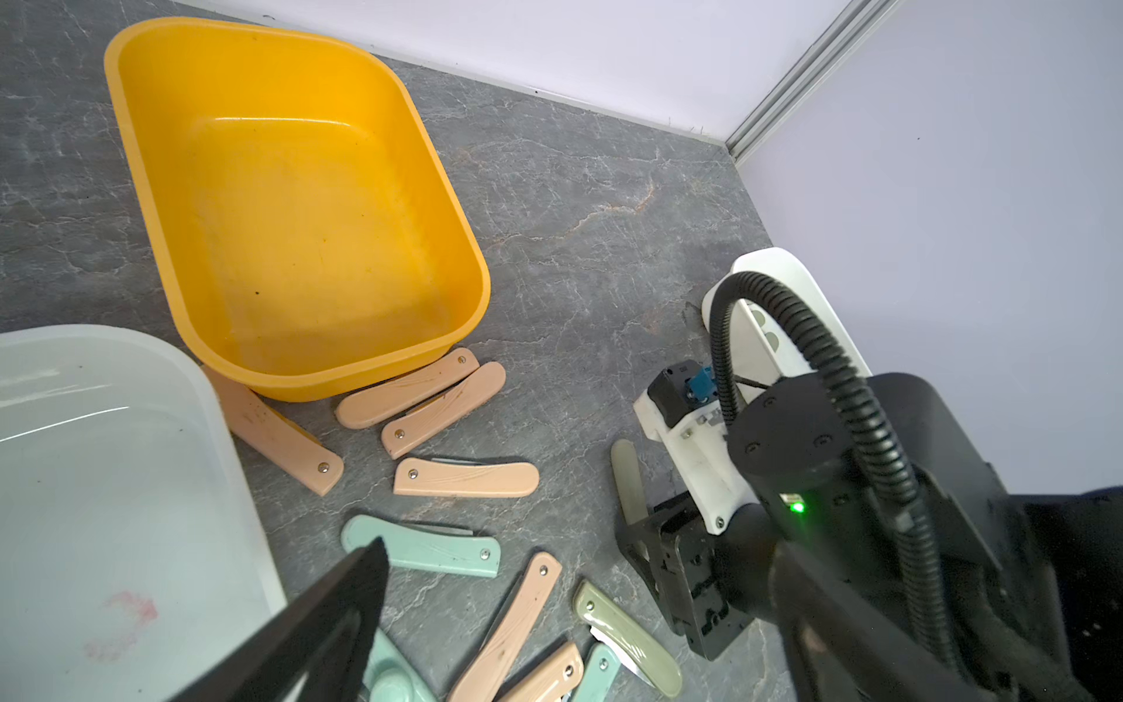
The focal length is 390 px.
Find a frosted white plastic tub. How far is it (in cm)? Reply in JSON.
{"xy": [138, 583], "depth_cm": 19.3}
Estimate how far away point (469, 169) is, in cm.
39.6
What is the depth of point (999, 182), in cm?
46.9
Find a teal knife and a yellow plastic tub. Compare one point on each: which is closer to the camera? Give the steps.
Teal knife: at (438, 549), depth ≈ 25.0 cm
Yellow plastic tub: at (321, 264), depth ≈ 29.2 cm
Depths: 25.0 < 29.2
Closer: teal knife
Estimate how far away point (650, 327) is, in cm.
42.4
